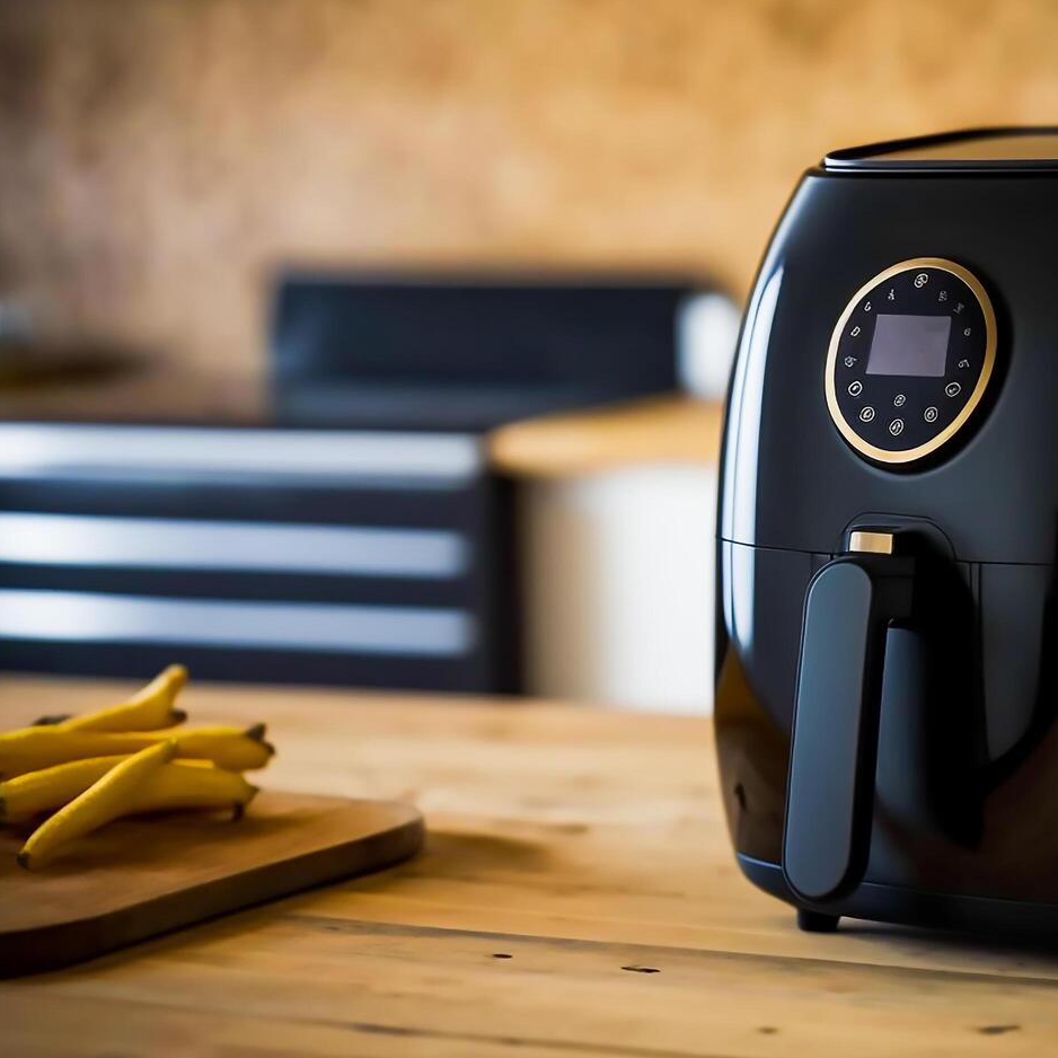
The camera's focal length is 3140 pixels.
Of the yellow banana near 118,741 and the gold ring on control panel near 976,389, the more remote from the camera is the yellow banana.
To grasp the gold ring on control panel near 976,389, the gripper must open about 0.08m.
A string stretched from the gold ring on control panel near 976,389 to the bunch of bananas near 60,774 would measure 0.42m.
